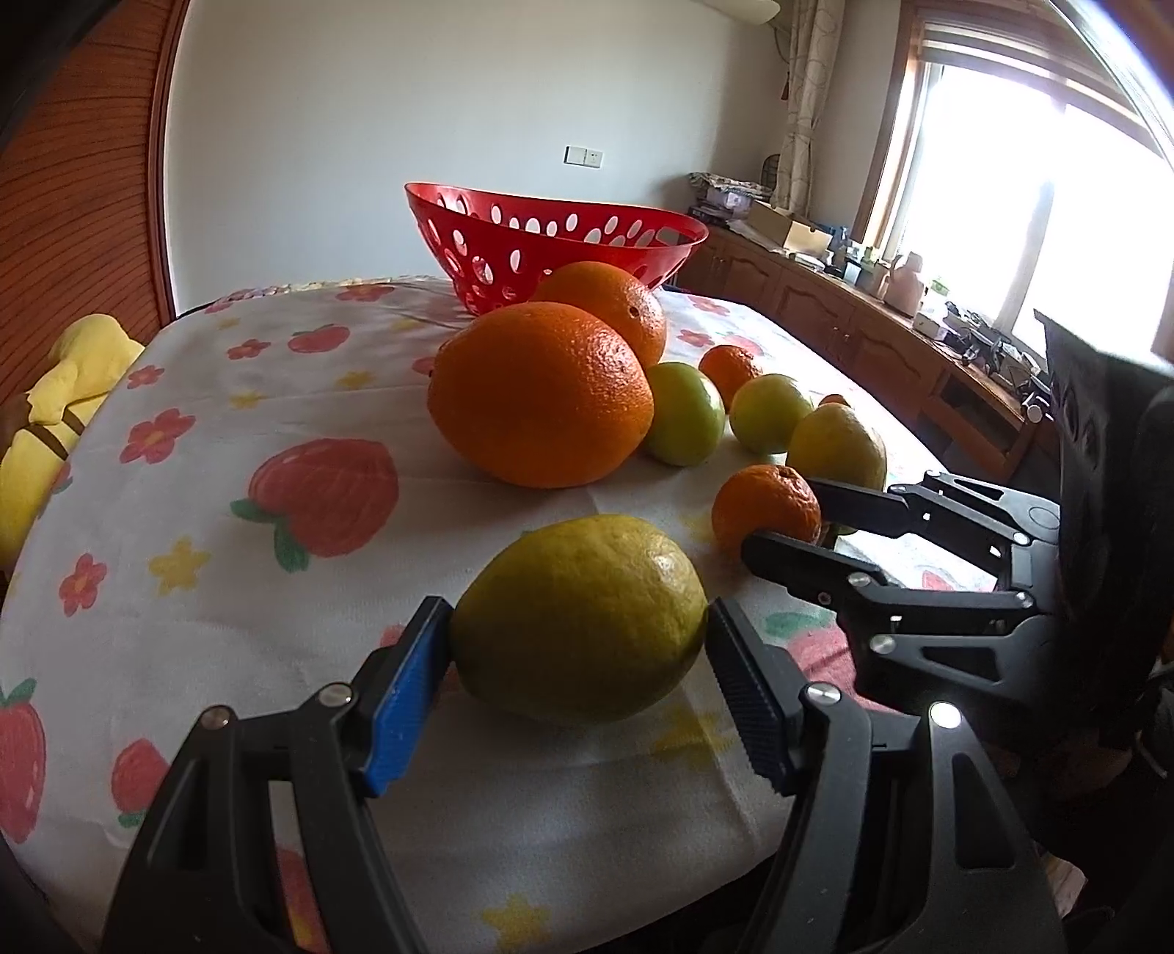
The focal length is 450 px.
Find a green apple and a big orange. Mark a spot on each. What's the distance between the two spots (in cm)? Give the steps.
Green apple: at (687, 428), depth ≈ 21.3 cm
Big orange: at (540, 395), depth ≈ 15.7 cm
Gap across the image ≈ 6.6 cm
Depth gap = 21.3 - 15.7 = 5.6 cm
Total distance = √(gap across the image² + depth gap²) = √(6.6² + 5.6²) = 8.7 cm
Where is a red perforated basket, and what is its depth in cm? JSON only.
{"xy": [495, 243], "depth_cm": 24.3}
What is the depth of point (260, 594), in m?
0.133
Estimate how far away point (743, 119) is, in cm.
165.1
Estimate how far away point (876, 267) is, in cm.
135.0
